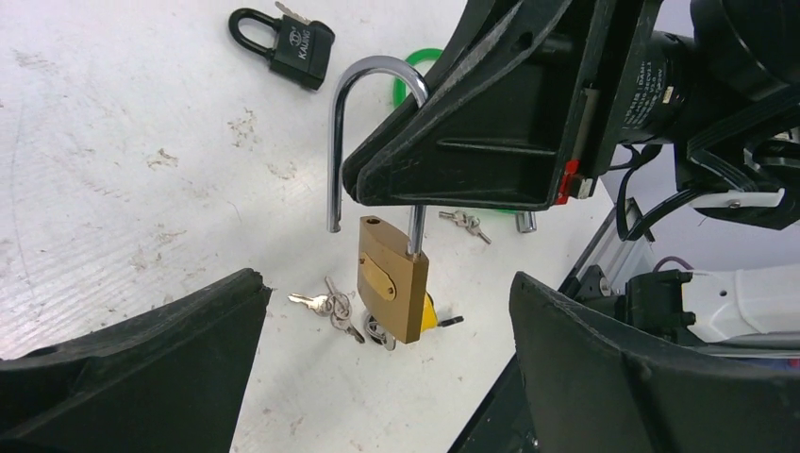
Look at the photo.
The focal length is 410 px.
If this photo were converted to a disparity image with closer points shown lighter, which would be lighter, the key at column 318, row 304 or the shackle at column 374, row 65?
the shackle
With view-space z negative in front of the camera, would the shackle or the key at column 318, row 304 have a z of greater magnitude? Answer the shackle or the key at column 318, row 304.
the key
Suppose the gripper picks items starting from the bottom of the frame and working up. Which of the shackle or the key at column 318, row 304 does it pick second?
the shackle
